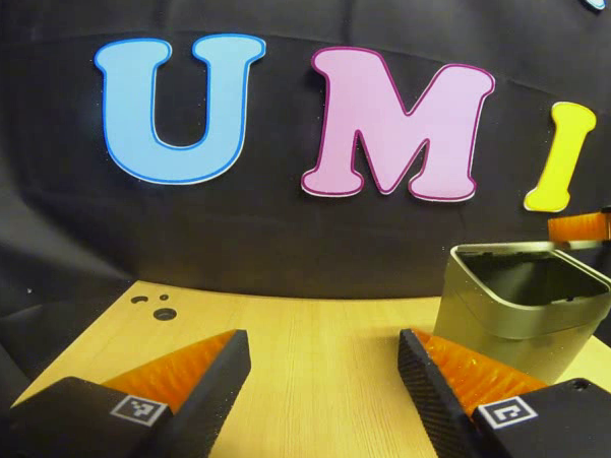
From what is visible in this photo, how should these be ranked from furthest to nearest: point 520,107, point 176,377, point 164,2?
point 520,107
point 164,2
point 176,377

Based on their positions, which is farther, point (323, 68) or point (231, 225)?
point (231, 225)

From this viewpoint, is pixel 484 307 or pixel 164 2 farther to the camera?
pixel 164 2

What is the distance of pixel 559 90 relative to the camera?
1.605ft

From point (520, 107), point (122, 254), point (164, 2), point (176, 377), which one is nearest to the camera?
point (176, 377)

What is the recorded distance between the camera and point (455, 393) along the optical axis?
0.09 meters

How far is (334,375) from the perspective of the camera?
51.2 centimetres

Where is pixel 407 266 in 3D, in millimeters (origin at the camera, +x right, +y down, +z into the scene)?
(222, 98, 689)

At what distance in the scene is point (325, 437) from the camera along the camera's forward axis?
376 millimetres

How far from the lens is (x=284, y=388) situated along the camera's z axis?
0.48 meters

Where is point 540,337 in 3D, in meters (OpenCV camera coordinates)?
(0.243, 0.141, 0.262)

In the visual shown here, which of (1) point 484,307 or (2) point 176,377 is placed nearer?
(2) point 176,377

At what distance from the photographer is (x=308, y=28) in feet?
1.47

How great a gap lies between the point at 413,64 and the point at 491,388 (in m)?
0.58

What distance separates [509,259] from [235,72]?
568mm

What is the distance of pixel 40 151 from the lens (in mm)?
506

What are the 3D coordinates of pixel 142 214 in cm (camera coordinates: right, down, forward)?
(-32.8, -2.4, 59.9)

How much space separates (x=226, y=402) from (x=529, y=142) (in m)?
0.72

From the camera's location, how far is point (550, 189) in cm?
58.4

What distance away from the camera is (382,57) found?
0.48 metres

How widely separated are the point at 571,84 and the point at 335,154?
0.59 m

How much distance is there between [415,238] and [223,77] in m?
0.51

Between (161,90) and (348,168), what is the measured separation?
1.215 ft
